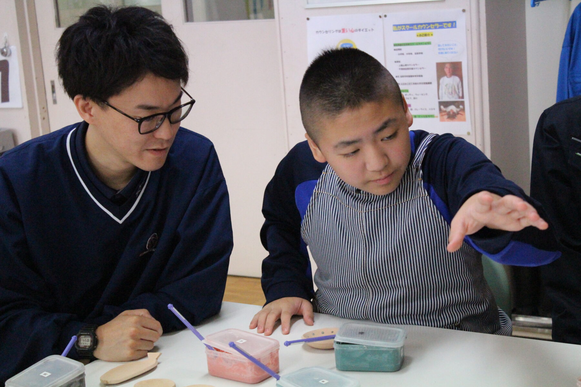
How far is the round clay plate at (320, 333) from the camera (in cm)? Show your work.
Edges: (303, 333), (336, 333)
True size across the view ≈ 6.7 cm
Apparent size = 336 - 303 = 33 px
Focal length ≈ 560 px
Depth = focal length × true size / apparent size = 560 × 6.7 / 33 = 113.7 cm
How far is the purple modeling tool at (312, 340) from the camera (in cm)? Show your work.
Edges: (284, 344), (335, 336)
True size across the view ≈ 10.5 cm
Apparent size = √((335 - 284)² + (344 - 336)²) = 52 px
Depth = focal length × true size / apparent size = 560 × 10.5 / 52 = 113.1 cm
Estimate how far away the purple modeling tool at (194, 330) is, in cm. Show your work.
Edges: (168, 304), (213, 350)
True size across the view ≈ 13.4 cm
Apparent size = √((213 - 168)² + (350 - 304)²) = 64 px
Depth = focal length × true size / apparent size = 560 × 13.4 / 64 = 117.2 cm
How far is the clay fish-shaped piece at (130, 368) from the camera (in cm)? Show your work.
Edges: (100, 381), (160, 355)
True size across the view ≈ 12.6 cm
Apparent size = √((160 - 100)² + (381 - 355)²) = 65 px
Depth = focal length × true size / apparent size = 560 × 12.6 / 65 = 108.6 cm
